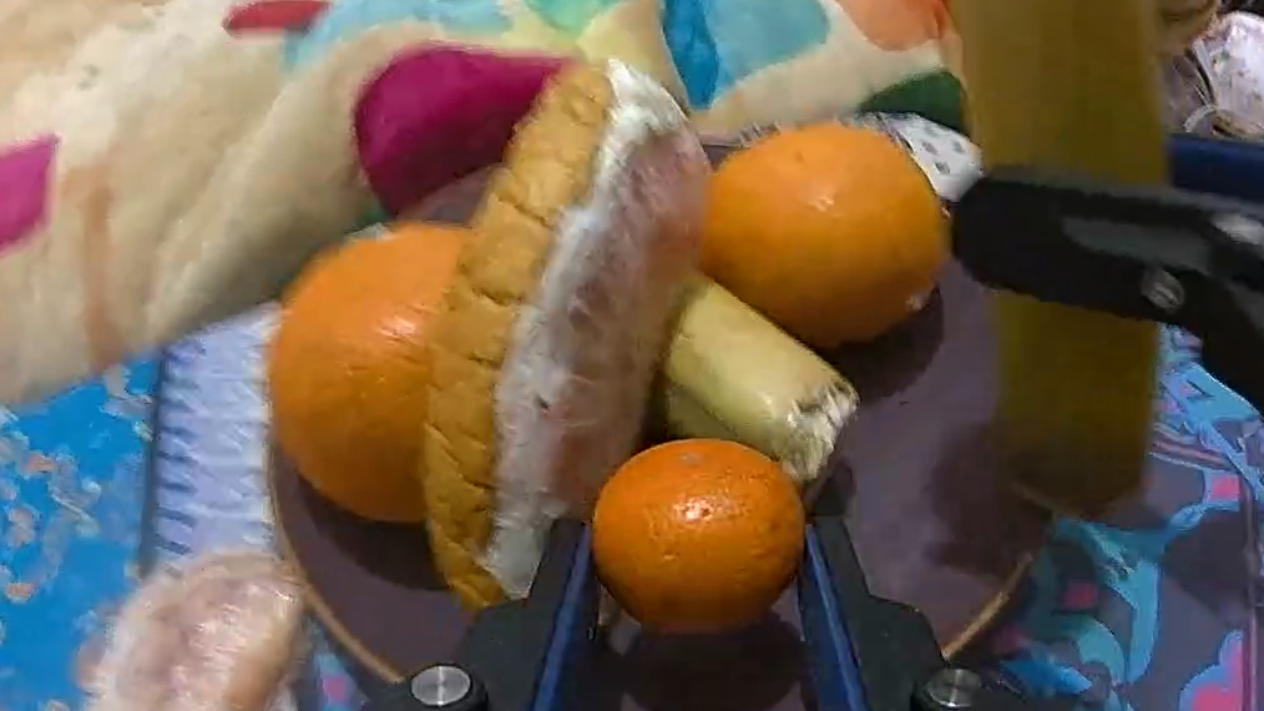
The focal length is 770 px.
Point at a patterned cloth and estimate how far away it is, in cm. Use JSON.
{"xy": [136, 131], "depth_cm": 35.3}
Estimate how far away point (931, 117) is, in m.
0.485
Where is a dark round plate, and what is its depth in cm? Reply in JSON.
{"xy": [946, 536], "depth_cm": 15.4}
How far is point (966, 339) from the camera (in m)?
0.195
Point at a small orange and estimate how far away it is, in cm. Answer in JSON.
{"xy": [697, 532], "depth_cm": 10.6}
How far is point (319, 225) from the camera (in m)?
0.350
